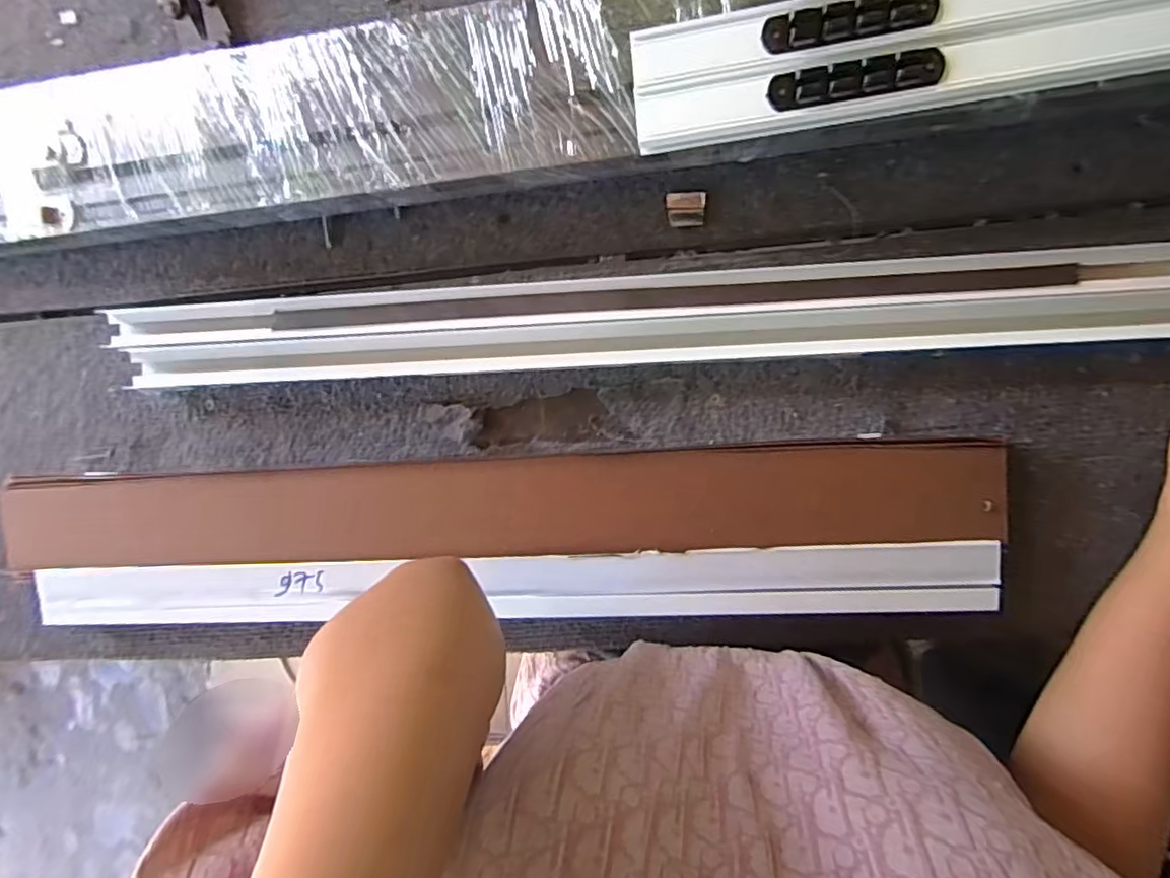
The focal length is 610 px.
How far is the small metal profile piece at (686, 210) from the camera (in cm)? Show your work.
Edge pixels: (664, 206), (707, 206)
True size ≈ 2.6 cm
Size in the image = 707 − 664 = 43 px
Depth = focal length × true size / size in the image = 610 × 2.6 / 43 = 36.9 cm
